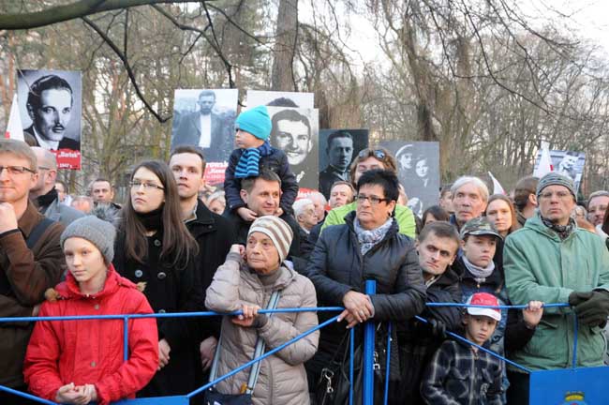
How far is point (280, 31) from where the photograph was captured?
833 cm

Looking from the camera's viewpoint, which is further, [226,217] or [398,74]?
[398,74]

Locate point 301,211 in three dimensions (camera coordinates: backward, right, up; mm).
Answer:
(-6164, -33, -89)

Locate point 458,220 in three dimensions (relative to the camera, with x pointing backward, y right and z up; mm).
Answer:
(-4988, 1251, -148)

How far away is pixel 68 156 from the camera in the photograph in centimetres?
855

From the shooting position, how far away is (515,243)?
3943mm

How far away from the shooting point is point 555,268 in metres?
3.88

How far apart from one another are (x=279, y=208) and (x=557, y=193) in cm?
186

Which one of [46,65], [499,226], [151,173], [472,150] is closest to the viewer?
[151,173]

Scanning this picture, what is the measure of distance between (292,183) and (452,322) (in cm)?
180

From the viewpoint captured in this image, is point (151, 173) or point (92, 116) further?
point (92, 116)

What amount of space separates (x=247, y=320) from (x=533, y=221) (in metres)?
2.10

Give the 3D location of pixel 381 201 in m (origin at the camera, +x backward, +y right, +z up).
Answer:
(-3.50, 0.44, 0.01)

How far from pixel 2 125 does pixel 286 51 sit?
15.4m

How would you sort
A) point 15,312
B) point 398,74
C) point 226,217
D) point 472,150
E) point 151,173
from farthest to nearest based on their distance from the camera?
point 472,150, point 398,74, point 226,217, point 151,173, point 15,312

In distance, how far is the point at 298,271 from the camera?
3773 mm

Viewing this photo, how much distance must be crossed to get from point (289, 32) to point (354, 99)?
6.75ft

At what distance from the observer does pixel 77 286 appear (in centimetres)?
289

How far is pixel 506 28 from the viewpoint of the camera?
709 centimetres

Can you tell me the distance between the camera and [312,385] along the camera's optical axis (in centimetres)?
367

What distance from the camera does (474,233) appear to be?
154 inches

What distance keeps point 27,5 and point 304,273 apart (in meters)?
7.14

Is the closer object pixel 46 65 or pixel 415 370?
pixel 415 370
